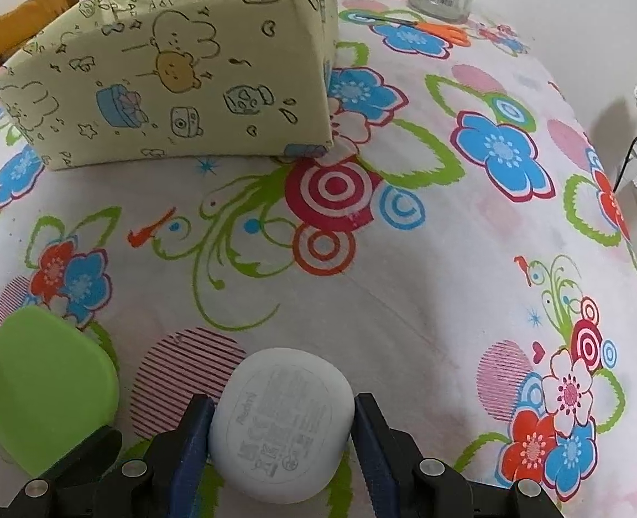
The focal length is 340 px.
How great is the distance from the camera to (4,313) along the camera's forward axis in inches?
5.65

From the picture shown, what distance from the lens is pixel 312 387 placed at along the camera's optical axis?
103 mm

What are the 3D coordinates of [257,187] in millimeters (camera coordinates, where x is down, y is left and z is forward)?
(-40, 33, 183)

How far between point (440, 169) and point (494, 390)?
0.13 meters

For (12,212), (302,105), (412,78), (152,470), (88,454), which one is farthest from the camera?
(412,78)

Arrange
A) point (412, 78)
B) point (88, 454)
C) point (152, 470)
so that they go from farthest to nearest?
point (412, 78)
point (88, 454)
point (152, 470)

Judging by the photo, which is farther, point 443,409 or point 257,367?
point 443,409

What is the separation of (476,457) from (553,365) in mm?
65

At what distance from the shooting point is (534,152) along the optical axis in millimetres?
215

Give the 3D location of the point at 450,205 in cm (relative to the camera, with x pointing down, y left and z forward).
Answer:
(-3.2, -7.5, 18.1)

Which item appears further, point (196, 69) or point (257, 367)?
point (196, 69)

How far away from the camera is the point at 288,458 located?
9.0cm

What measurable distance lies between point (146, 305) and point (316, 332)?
83mm

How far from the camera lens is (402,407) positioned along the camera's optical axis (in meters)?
0.13

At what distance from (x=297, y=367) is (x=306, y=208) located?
0.305 ft

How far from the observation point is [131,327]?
0.14 metres

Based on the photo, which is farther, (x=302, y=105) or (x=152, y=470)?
(x=302, y=105)

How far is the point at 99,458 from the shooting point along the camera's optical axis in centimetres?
8.9

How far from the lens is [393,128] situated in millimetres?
211

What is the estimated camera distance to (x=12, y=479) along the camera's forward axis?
0.10 meters

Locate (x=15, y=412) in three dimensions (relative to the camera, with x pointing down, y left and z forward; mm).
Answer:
(64, 138, 97)

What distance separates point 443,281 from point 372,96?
149mm

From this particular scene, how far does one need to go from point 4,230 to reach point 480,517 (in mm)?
310
